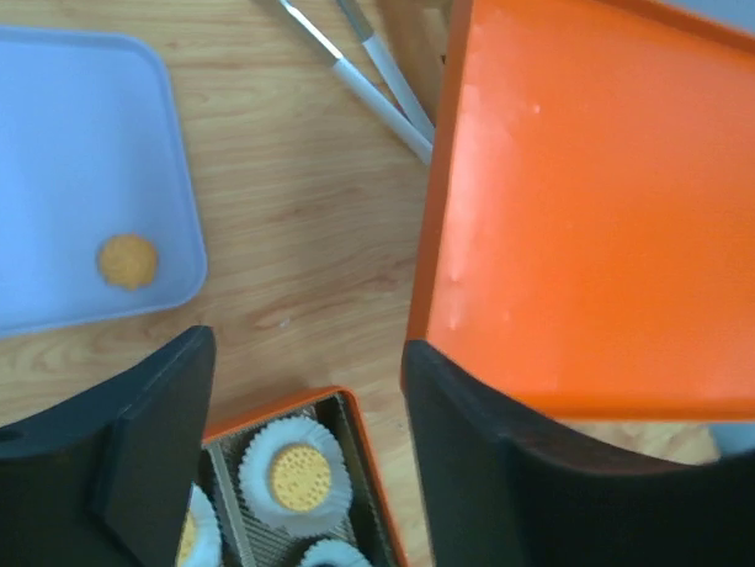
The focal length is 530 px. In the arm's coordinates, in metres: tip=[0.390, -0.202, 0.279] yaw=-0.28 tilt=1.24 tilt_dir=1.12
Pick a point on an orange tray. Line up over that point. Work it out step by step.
Orange tray: at (620, 271)
Going straight down, the gripper lands at: (146, 407)
Gap right in the image: about 0.197 m
Gap up in the image: about 0.063 m
Image right, in the arm's axes = (cos(yaw), sin(yaw)) = (cos(-0.28), sin(-0.28)) = (0.961, -0.276)
Image up, in the arm's axes = (-sin(yaw), cos(yaw)) = (0.276, 0.961)
Move = gap right * image right + gap up * image up = 0.197 * (0.961, -0.276) + 0.063 * (0.276, 0.961) = (0.207, 0.006) m
Goal = tip + move = (0.390, -0.202) + (0.207, 0.006) = (0.597, -0.196) m
Length of the move = sqrt(0.207^2 + 0.006^2) = 0.207 m
Already lined up (within 0.02 m)? 0.207 >= 0.02, so no
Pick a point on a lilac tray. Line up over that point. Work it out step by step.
Lilac tray: at (14, 160)
Going straight down, the gripper lands at: (146, 407)
Gap right in the image: about -0.111 m
Gap up in the image: about 0.161 m
Image right, in the arm's axes = (cos(yaw), sin(yaw)) = (cos(-0.28), sin(-0.28)) = (0.961, -0.276)
Image up, in the arm's axes = (-sin(yaw), cos(yaw)) = (0.276, 0.961)
Move = gap right * image right + gap up * image up = -0.111 * (0.961, -0.276) + 0.161 * (0.276, 0.961) = (-0.062, 0.185) m
Goal = tip + move = (0.390, -0.202) + (-0.062, 0.185) = (0.328, -0.017) m
Length of the move = sqrt((-0.062)^2 + 0.185^2) = 0.195 m
Already lined up (within 0.02 m)? 0.195 >= 0.02, so no
